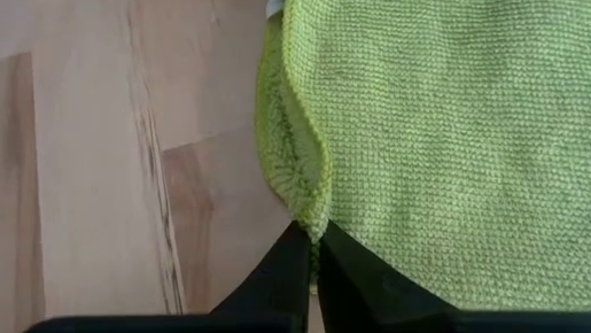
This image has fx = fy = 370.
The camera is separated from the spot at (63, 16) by 140 mm.
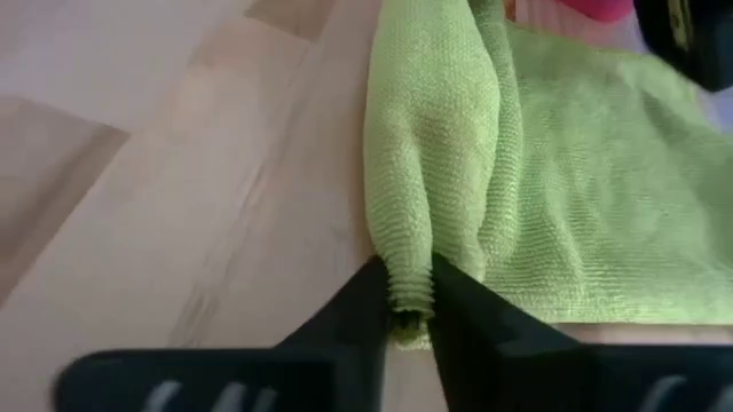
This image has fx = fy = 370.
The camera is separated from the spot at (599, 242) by 137 mm.
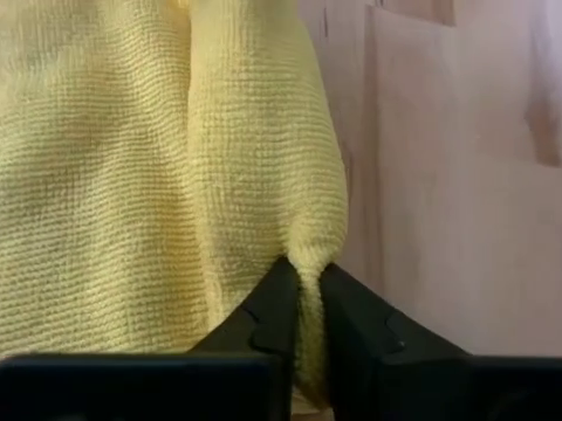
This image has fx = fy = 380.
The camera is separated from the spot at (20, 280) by 95 mm.
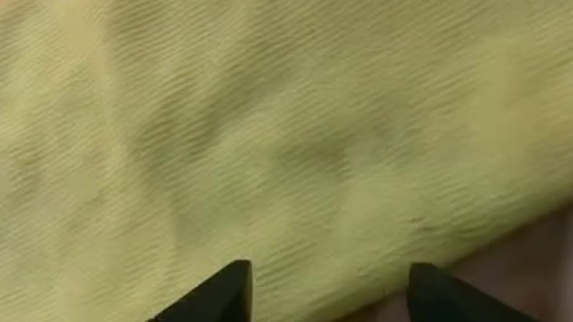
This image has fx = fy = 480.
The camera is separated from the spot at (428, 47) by 131 mm.
